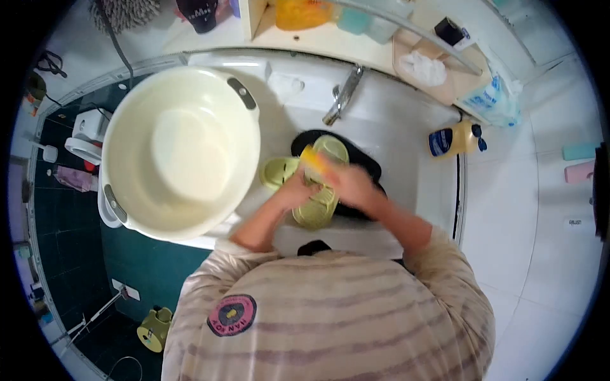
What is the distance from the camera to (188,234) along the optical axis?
0.312m

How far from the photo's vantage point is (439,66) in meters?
0.231

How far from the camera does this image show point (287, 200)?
0.387 metres

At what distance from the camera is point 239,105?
0.320m

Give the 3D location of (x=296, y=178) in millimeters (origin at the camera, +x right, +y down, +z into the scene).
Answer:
(-27, -27, 417)

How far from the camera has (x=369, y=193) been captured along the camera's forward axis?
0.416 m

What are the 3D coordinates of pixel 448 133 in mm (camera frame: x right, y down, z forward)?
(358, -150, 397)

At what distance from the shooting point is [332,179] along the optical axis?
44.6cm

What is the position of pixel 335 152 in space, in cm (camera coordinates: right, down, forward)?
(6.4, -9.8, 47.9)

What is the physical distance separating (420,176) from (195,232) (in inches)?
23.09

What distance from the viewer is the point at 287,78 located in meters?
0.403

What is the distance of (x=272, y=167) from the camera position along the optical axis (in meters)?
0.501

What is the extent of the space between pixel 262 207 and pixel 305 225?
109 mm

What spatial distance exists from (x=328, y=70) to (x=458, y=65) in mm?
295

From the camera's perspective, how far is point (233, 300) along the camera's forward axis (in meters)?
0.203
